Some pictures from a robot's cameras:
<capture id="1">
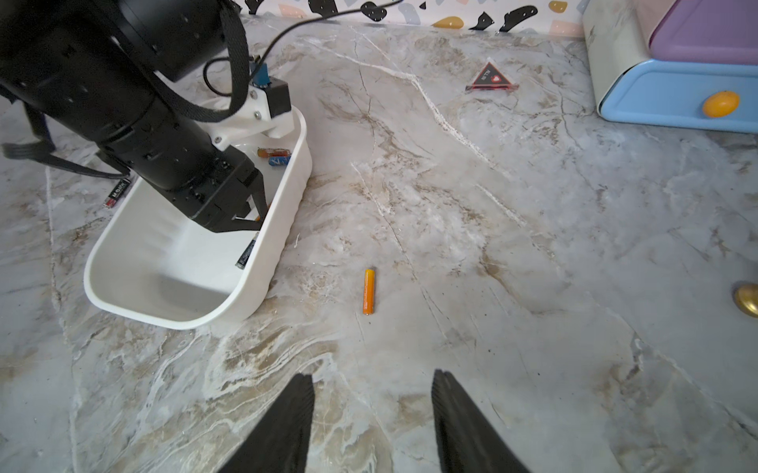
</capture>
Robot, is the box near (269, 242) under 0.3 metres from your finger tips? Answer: Yes
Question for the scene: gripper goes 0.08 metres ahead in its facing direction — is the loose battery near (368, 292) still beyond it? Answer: Yes
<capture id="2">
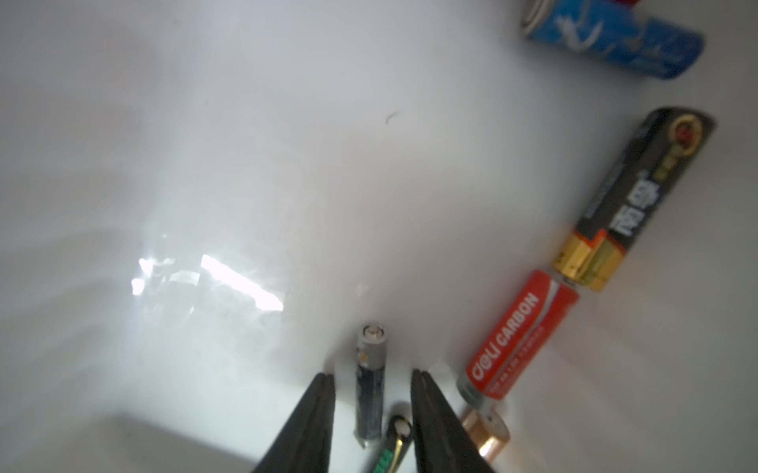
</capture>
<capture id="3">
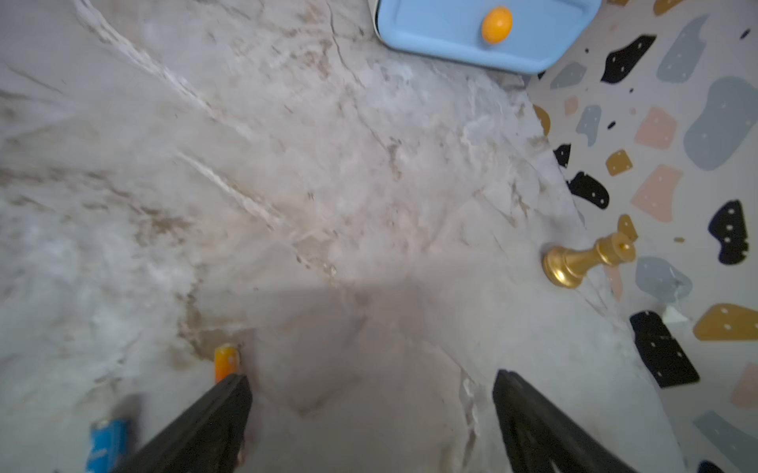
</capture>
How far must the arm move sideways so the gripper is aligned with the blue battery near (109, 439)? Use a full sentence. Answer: Measured sideways from the fingers, the position of the blue battery near (109, 439) is 0.094 metres left.
